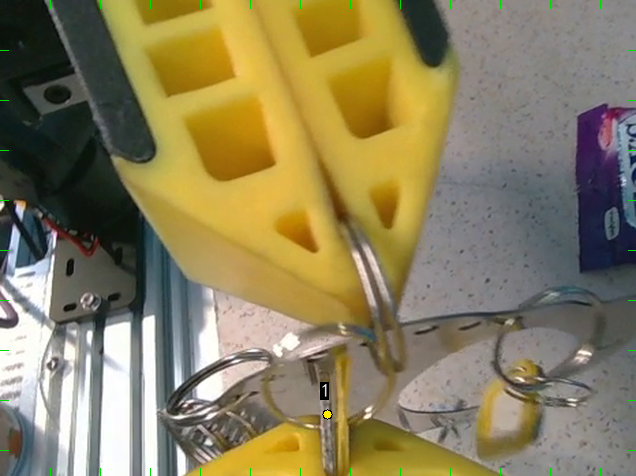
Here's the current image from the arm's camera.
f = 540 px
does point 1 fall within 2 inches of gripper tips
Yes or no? Yes
